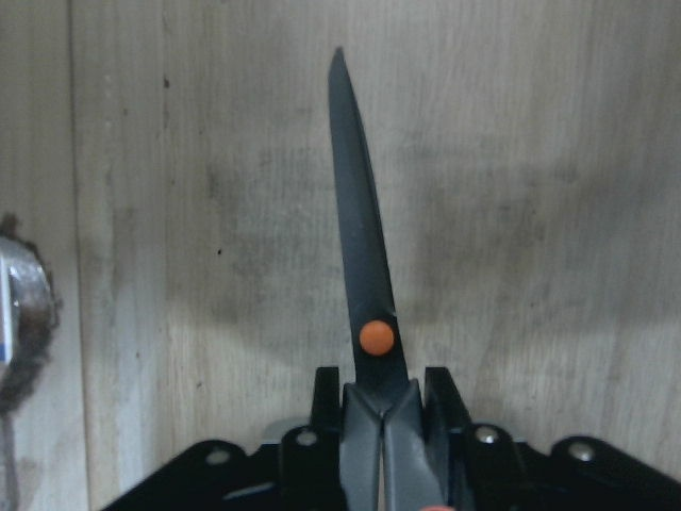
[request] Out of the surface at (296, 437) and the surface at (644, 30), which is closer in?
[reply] the surface at (296, 437)
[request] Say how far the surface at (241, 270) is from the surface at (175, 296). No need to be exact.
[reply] ~23 mm
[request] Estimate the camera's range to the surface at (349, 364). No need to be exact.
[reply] ~171 mm
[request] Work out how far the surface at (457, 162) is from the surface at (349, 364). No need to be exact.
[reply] ~78 mm
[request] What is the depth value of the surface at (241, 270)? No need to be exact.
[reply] ~165 mm
